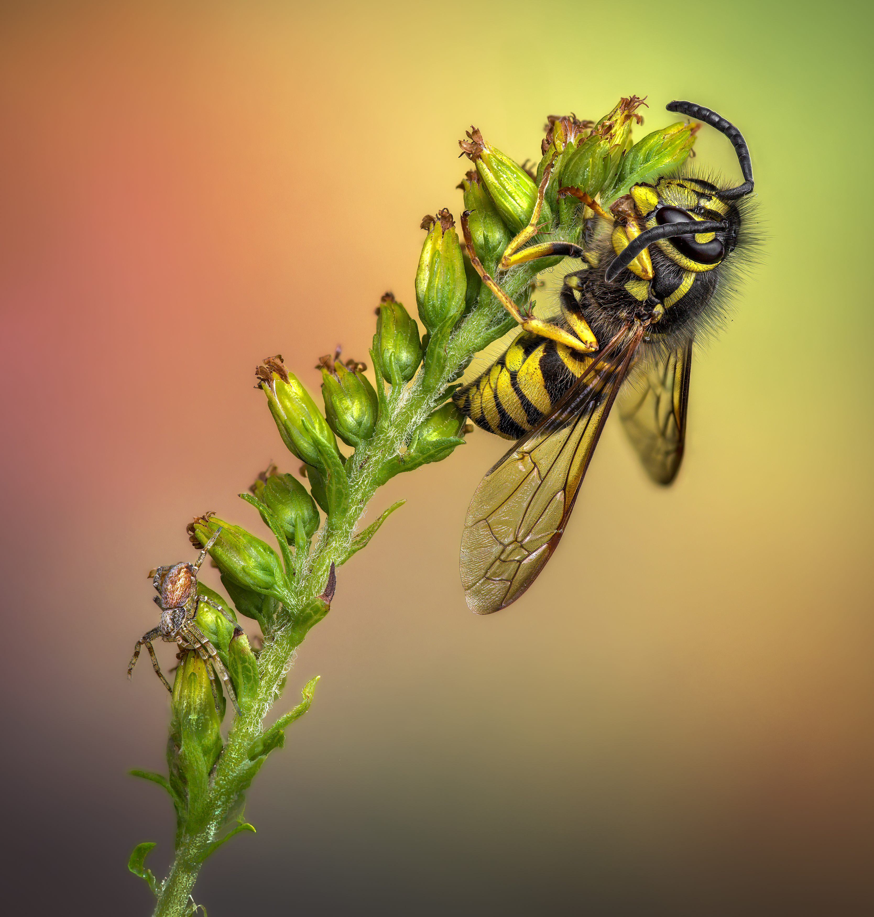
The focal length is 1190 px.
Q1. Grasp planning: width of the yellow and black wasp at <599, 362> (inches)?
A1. 0.4in

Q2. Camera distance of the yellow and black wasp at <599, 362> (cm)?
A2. 4.7cm

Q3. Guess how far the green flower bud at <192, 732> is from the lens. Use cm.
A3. 3.7cm

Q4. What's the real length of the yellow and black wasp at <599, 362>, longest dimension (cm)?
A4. 2.1cm

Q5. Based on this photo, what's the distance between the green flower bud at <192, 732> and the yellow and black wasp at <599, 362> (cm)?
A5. 2.1cm

